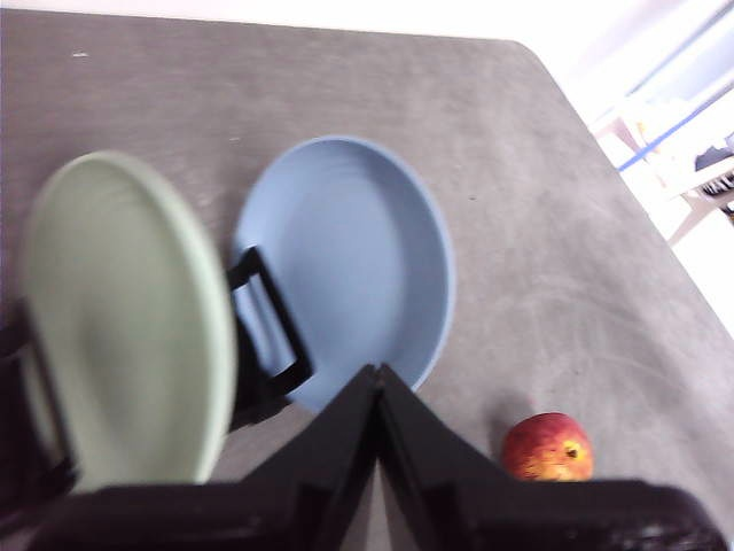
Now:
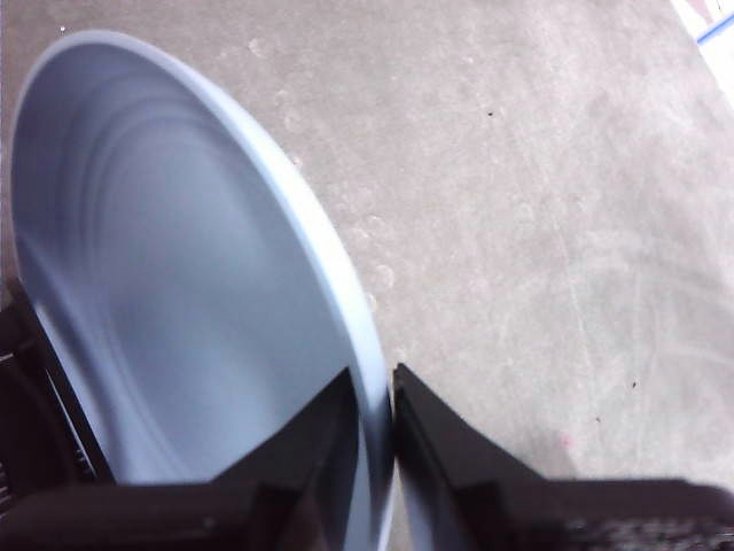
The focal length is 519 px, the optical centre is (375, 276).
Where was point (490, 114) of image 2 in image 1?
[472, 199]
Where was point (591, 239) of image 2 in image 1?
[542, 279]
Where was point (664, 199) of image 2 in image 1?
[593, 259]
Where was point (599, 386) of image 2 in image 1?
[552, 370]
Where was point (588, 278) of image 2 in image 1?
[542, 303]
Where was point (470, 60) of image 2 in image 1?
[458, 166]
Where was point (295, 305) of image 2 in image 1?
[399, 243]
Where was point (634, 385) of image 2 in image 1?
[577, 373]
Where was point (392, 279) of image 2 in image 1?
hidden
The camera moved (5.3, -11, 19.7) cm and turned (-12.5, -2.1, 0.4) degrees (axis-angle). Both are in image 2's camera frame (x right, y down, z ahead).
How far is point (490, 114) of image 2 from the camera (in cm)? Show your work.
Match in image 1: (472, 199)
Lens distortion: small
Without the rotation = (472, 199) rotated by (12.5, 2.1, -0.4) degrees = (497, 75)
Disparity in y = 75 - 114 = -39 px
Pixels from centre = 75 - 276 = -201 px
Depth = (focal length * move down - pixels from centre * move ahead) / disparity = (519 * (-11) - (-201) * 19.7) / (-39) = (-5709 - (-3959.7)) / (-39) = -1749.3 / (-39) = 44.9 cm
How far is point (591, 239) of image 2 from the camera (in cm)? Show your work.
Match in image 1: (542, 279)
Lens distortion: small
Without the rotation = (542, 279) rotated by (12.5, 2.1, -0.4) degrees = (567, 162)
Disparity in y = 162 - 239 = -77 px
Pixels from centre = 162 - 276 = -114 px
Depth = (focal length * move down - pixels from centre * move ahead) / disparity = (519 * (-11) - (-114) * 19.7) / (-77) = (-5709 - (-2245.8)) / (-77) = -3463.2 / (-77) = 45.0 cm
